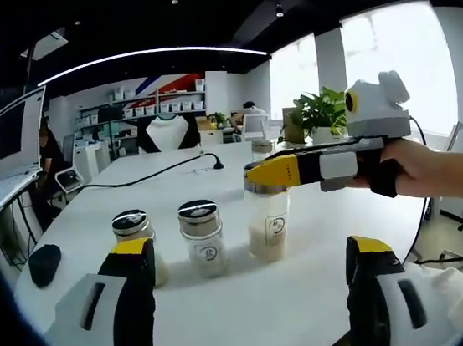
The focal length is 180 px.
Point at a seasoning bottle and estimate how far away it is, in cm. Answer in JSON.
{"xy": [265, 201], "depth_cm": 18.0}
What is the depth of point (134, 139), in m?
4.123
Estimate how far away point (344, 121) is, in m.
0.871
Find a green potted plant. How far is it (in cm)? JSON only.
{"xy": [319, 114], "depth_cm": 89.5}
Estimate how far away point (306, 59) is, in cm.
288.3
